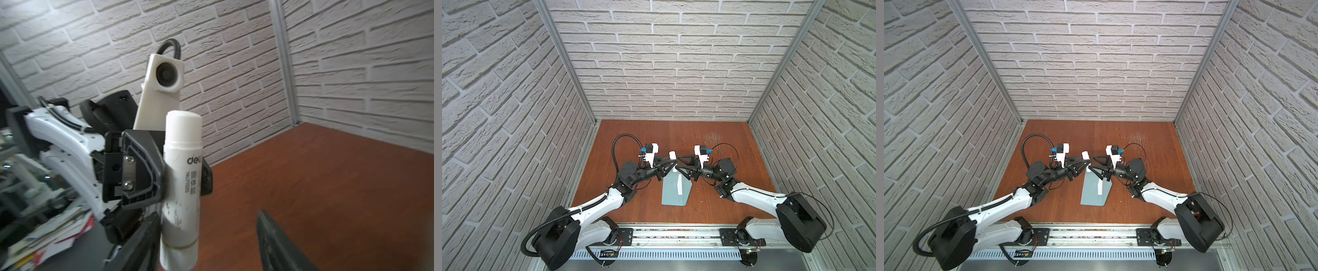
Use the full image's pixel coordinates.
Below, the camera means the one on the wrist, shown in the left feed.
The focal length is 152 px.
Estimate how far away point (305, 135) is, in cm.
61.9
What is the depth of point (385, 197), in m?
0.318
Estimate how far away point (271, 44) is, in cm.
68.9
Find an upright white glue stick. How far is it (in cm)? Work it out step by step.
Pixel: (183, 131)
Endpoints: (165, 190), (201, 191)
Size in pixels = √((201 - 165)² + (191 - 190)²) = 36 px
True size ≈ 2.1 cm
Distance = focal length × true size / size in pixels = 152 × 2.1 / 36 = 8.9 cm
